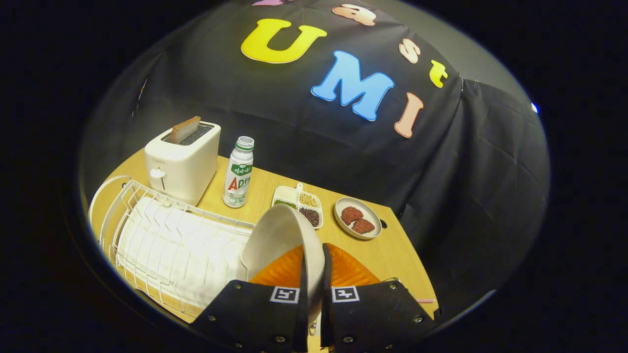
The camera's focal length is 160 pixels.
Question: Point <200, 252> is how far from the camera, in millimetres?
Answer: approximately 212 millimetres

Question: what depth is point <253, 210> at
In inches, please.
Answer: approximately 15 inches

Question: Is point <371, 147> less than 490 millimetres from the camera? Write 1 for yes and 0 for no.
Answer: 0

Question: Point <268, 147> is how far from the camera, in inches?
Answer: approximately 26 inches

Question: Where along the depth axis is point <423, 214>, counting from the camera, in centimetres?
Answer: approximately 87 centimetres

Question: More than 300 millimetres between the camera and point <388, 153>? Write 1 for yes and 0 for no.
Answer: 1

